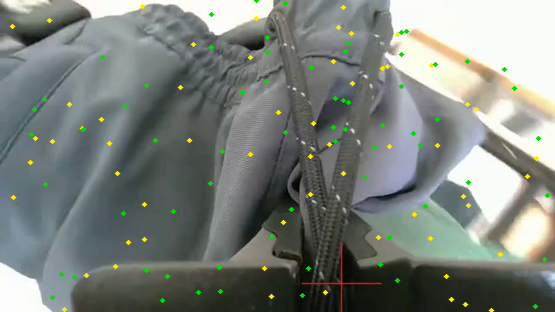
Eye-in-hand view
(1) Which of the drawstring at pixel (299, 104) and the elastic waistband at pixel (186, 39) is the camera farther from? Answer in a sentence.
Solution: I'd go with the elastic waistband.
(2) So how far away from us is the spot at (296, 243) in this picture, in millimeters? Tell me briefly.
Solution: Approximately 66 mm.
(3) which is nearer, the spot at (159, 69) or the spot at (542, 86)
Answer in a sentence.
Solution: The spot at (159, 69) is nearer.
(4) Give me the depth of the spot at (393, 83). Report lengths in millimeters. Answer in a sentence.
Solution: It's roughly 113 mm from the lens.
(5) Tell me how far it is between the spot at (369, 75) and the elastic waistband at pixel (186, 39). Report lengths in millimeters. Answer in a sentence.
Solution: The distance is about 105 mm.
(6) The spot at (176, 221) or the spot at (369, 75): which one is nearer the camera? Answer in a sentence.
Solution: It's the spot at (369, 75).
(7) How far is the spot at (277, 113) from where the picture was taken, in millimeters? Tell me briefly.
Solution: 102 mm, roughly.
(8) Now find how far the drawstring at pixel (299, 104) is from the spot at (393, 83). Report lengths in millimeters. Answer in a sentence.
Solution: My estimate is 44 mm.
